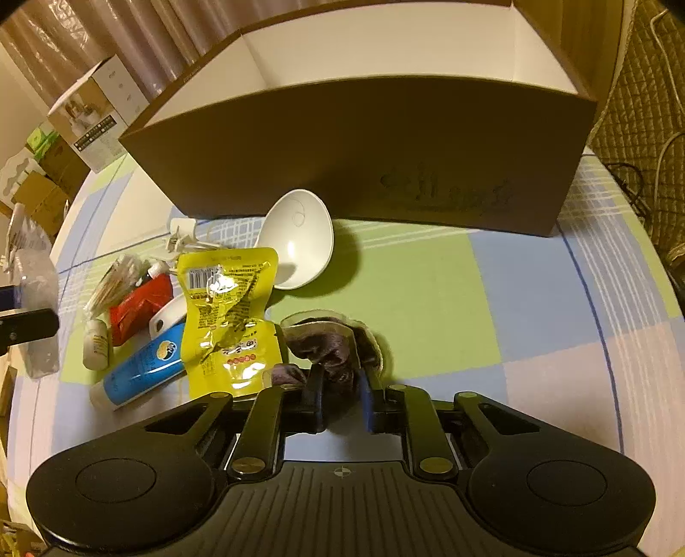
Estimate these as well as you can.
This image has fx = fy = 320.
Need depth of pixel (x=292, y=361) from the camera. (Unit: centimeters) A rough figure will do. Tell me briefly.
The z-distance from the camera to pixel (x=292, y=361) is 21 cm.
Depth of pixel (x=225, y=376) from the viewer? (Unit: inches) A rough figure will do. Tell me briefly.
The distance from the camera to pixel (x=225, y=376) is 8 in.
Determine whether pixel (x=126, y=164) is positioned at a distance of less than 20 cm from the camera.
No
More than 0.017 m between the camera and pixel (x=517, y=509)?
Yes
